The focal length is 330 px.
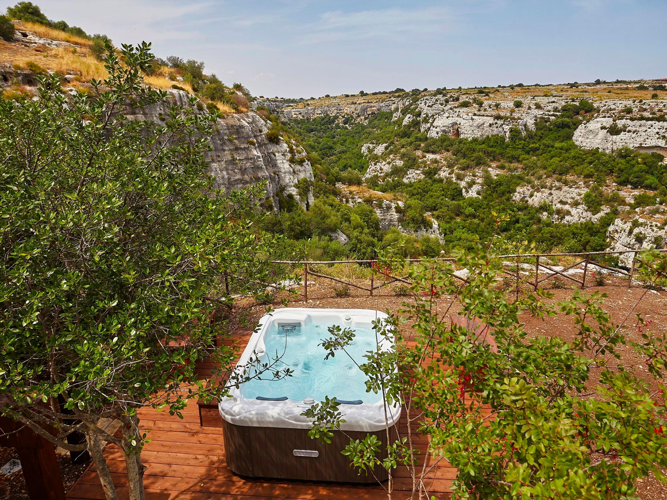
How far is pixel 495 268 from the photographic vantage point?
64.6 inches

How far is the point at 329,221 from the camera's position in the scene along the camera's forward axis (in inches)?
698

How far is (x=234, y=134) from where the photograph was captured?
632 inches

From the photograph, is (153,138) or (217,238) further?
(153,138)

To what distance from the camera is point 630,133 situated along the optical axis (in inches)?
1187

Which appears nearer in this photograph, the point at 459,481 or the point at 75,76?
the point at 459,481

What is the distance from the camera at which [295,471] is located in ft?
11.8

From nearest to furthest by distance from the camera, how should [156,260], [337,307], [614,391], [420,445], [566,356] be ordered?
1. [614,391]
2. [566,356]
3. [156,260]
4. [420,445]
5. [337,307]

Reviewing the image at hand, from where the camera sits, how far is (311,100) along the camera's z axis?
78250 millimetres

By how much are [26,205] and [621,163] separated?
124 ft

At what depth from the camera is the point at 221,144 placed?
15.3 m

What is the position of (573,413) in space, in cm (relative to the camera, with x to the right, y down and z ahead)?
(105, 71, 142)

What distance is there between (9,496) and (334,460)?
3.32 metres

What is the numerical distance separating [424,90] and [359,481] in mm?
69809

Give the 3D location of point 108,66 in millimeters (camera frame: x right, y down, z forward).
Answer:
(-1695, -1386, 2463)

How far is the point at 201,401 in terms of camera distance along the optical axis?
13.8 ft

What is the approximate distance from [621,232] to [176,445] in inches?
1166

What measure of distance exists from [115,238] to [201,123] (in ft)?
4.57

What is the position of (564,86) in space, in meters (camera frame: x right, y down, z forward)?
(37.10, -26.31, 52.53)

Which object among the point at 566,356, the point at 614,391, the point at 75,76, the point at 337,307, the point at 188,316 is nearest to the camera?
the point at 614,391

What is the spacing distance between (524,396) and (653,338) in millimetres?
1167

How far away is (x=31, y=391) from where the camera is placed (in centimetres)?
178

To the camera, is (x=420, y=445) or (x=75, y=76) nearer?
(x=420, y=445)
